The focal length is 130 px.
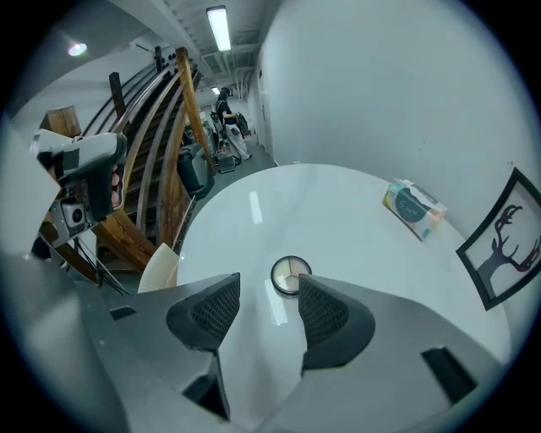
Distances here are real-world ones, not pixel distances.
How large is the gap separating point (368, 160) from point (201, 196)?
1905 mm

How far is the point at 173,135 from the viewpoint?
1.179 meters

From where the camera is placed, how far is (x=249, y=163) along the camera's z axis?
8.372 feet

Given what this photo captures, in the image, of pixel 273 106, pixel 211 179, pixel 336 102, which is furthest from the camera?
pixel 211 179

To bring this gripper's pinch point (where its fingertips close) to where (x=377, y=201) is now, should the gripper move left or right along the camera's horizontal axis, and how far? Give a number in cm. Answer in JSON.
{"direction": "right", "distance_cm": 26.4}

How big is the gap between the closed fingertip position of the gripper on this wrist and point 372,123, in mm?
626

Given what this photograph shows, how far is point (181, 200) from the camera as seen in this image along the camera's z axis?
129.7cm

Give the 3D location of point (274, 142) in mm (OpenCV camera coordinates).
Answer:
(66, -1226, 2017)

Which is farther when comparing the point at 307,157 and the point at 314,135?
the point at 307,157

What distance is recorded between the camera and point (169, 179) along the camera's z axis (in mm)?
1100

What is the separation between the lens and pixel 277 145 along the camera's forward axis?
183.1cm

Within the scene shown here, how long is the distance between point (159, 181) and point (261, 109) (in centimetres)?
265.0

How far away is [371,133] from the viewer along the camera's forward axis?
37.8 centimetres

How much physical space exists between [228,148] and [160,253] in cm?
240.8

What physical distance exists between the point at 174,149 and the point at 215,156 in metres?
1.268

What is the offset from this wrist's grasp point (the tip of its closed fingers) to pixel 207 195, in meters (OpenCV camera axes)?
(-0.930, -0.327, 1.675)

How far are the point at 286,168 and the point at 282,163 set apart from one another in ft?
5.024

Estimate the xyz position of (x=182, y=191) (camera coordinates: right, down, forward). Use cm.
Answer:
(-105.1, -26.9, 133.5)

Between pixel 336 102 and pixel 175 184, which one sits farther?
pixel 175 184

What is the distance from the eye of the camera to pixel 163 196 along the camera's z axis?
3.229 ft

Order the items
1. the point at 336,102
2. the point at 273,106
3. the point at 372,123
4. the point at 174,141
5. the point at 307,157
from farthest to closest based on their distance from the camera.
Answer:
the point at 273,106, the point at 174,141, the point at 307,157, the point at 336,102, the point at 372,123

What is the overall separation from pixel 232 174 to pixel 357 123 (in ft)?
6.972

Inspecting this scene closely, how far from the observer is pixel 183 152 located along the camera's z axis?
1330mm

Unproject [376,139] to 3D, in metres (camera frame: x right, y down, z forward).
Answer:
(0.410, -0.290, 0.366)

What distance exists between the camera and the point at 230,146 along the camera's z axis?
241.2 centimetres
